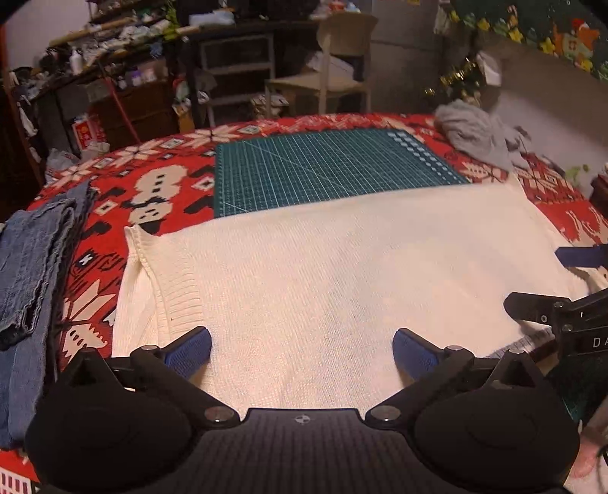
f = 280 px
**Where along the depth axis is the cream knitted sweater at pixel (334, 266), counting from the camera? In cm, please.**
18.8cm.

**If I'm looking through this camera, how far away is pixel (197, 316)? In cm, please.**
16.2cm.

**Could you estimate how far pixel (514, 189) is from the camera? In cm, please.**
26.0cm.

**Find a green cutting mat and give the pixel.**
(323, 167)

